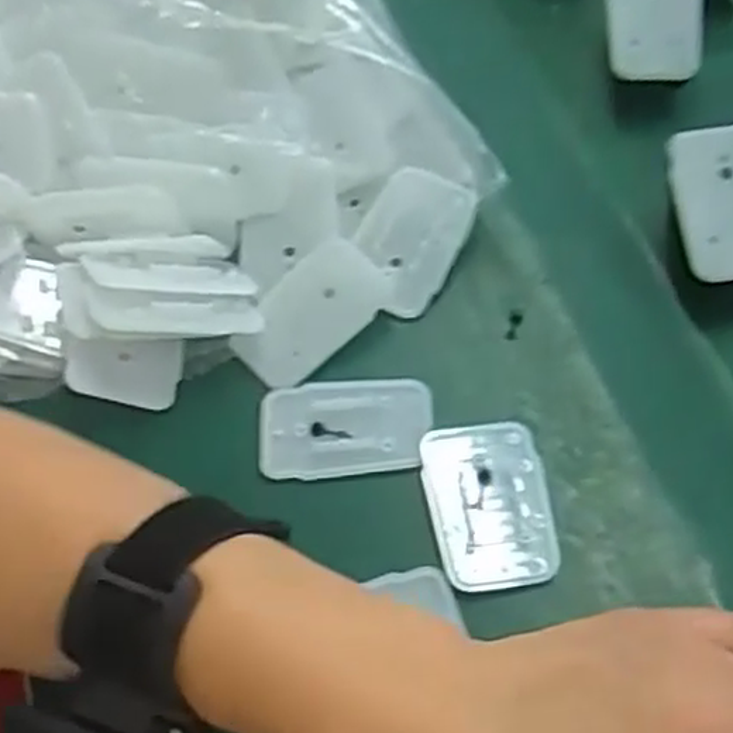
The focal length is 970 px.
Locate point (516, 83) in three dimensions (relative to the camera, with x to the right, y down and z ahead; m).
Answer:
(0.081, -0.150, 0.537)

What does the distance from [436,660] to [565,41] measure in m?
0.38

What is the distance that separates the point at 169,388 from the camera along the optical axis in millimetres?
424

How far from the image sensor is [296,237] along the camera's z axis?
459 millimetres

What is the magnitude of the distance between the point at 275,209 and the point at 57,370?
0.396ft

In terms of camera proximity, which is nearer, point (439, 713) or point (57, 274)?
point (439, 713)

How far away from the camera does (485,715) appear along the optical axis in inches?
8.90

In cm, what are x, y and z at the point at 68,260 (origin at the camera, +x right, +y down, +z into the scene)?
(-12.6, -4.4, 42.9)

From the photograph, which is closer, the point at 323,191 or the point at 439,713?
the point at 439,713

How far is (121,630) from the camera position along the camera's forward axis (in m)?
0.26

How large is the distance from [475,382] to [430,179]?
0.10m

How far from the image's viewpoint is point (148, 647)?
10.25 inches

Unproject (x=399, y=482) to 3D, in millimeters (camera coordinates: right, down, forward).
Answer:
(13, 46, 381)

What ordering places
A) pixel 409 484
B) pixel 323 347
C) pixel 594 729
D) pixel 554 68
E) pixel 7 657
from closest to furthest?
pixel 594 729
pixel 7 657
pixel 409 484
pixel 323 347
pixel 554 68

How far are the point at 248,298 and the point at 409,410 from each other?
0.293 ft

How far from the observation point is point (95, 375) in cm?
41.3

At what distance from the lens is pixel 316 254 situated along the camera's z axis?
0.44 m

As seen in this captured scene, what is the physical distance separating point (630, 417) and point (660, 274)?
72mm

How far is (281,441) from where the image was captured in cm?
39.9

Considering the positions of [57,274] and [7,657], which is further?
[57,274]

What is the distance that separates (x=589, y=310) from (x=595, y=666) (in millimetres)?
212

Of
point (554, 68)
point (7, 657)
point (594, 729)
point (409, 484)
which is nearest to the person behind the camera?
point (594, 729)

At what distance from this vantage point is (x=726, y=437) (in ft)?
1.25
